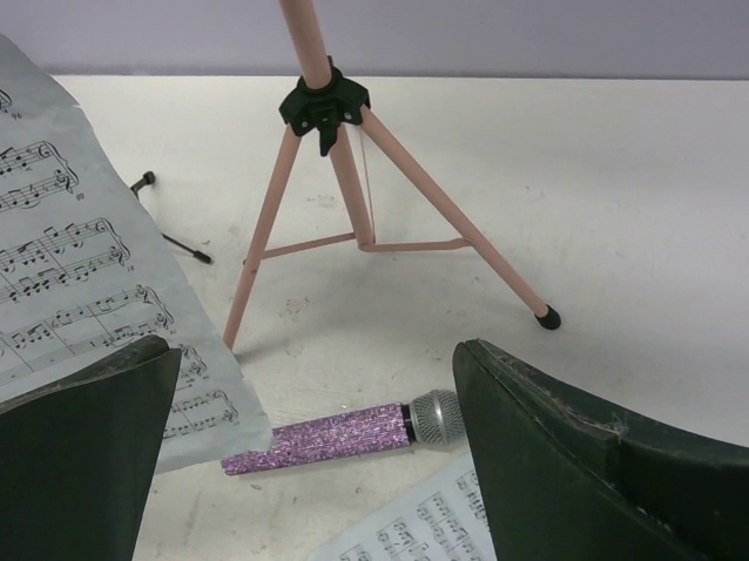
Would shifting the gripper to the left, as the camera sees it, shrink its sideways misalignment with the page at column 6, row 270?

Yes

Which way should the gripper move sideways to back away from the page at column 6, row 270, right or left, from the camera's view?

Right

